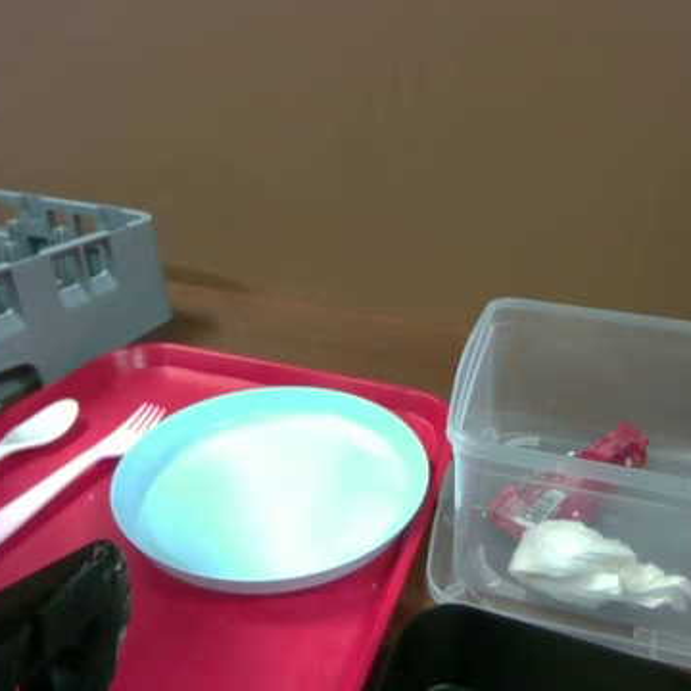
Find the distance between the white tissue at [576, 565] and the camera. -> approx. 0.295 metres
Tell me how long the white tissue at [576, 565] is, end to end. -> approx. 0.071 metres
